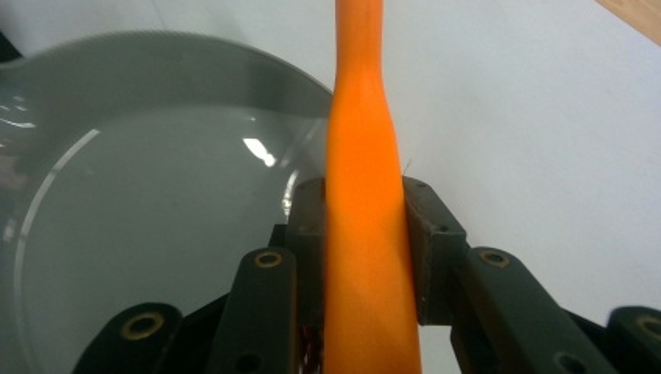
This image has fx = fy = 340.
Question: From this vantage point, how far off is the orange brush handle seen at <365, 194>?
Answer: That's 9.2 centimetres.

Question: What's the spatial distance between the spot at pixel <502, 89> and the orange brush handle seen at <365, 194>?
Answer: About 16.4 centimetres, straight-line.

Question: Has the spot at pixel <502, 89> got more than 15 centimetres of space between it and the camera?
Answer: yes

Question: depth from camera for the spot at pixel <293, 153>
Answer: 17.9 centimetres from the camera.

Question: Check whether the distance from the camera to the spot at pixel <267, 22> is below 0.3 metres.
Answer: yes

